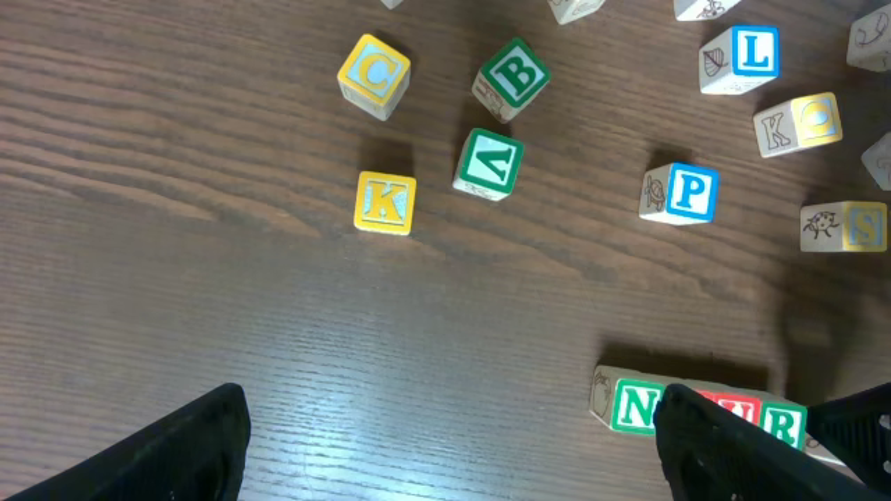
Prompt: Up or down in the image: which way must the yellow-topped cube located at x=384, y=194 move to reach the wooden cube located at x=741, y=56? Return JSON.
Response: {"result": "up"}

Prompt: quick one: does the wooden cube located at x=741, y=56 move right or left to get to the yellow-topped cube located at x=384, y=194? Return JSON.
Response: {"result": "left"}

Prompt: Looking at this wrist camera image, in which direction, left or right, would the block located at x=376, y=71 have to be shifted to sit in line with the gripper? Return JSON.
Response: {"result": "right"}

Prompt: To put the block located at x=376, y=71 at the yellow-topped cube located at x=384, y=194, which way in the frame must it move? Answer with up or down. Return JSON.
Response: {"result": "down"}

